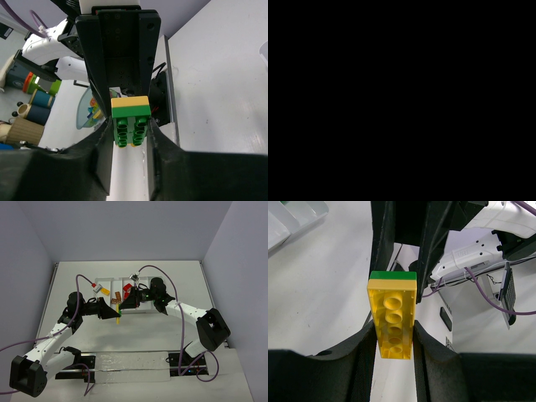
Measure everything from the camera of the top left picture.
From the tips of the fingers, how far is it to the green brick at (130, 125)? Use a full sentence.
The green brick at (130, 125) sits 0.006 m from the gripper's fingertips.
